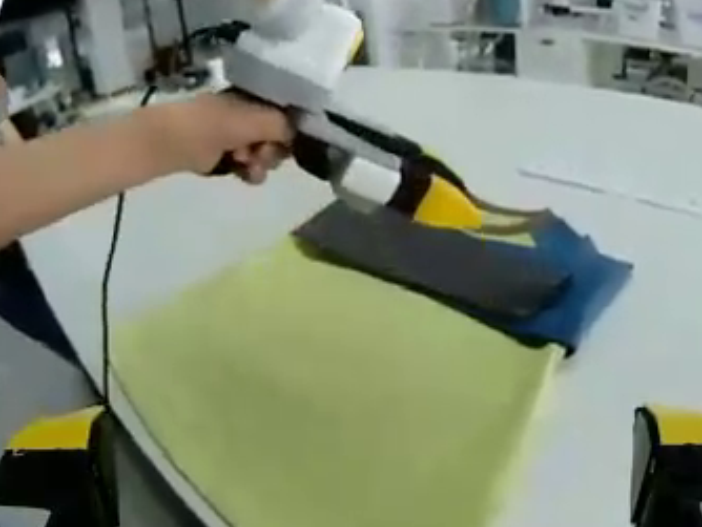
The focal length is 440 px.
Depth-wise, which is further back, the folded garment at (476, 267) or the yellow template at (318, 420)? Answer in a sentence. Of the folded garment at (476, 267) and the yellow template at (318, 420), the one farther from the camera is the folded garment.
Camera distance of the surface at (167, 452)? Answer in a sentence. The surface at (167, 452) sits 29.5 centimeters from the camera.
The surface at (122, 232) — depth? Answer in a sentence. In this image, the depth of the surface at (122, 232) is roughly 61.6 centimeters.
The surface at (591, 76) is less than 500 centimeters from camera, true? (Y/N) Y
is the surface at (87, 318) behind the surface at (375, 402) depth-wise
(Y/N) Y
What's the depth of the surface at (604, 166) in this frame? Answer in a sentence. The distance between the lens and the surface at (604, 166) is 58.1 centimeters.
